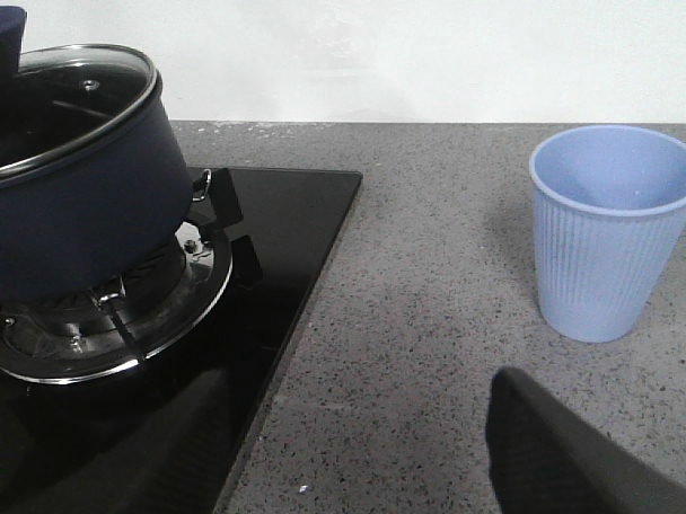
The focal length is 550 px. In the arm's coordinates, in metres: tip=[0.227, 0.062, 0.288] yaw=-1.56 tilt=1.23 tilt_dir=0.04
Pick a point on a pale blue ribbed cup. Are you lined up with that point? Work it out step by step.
Pale blue ribbed cup: at (617, 188)
Spot straight below the gripper: below the picture
Error right in the picture ≈ 0.136 m
Error up in the picture ≈ 0.200 m
Picture right, in the arm's axes = (cos(yaw), sin(yaw)) = (cos(-1.56), sin(-1.56)) = (0.011, -1.000)
Picture up, in the arm's axes = (-sin(yaw), cos(yaw)) = (1.000, 0.011)
Move = error right × picture right + error up × picture up = 0.136 × (0.011, -1.000) + 0.200 × (1.000, 0.011) = (0.201, -0.134) m
Target = tip + move = (0.227, 0.062) + (0.201, -0.134) = (0.428, -0.072) m
Length of the move = √(0.201² + (-0.134)²) = 0.242 m
Lined up (within 0.02 m)? 0.242 ≥ 0.02, so no
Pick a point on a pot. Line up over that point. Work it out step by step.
Pot: at (96, 186)
Spot straight below the gripper: below the picture
Error right in the picture ≈ -0.144 m
Error up in the picture ≈ 0.177 m
Picture right, in the arm's axes = (cos(yaw), sin(yaw)) = (cos(-1.56), sin(-1.56)) = (0.011, -1.000)
Picture up, in the arm's axes = (-sin(yaw), cos(yaw)) = (1.000, 0.011)
Move = error right × picture right + error up × picture up = -0.144 × (0.011, -1.000) + 0.177 × (1.000, 0.011) = (0.175, 0.146) m
Target = tip + move = (0.227, 0.062) + (0.175, 0.146) = (0.402, 0.208) m
Length of the move = √(0.175² + 0.146²) = 0.228 m
Already lined up (within 0.02 m)? 0.228 ≥ 0.02, so no
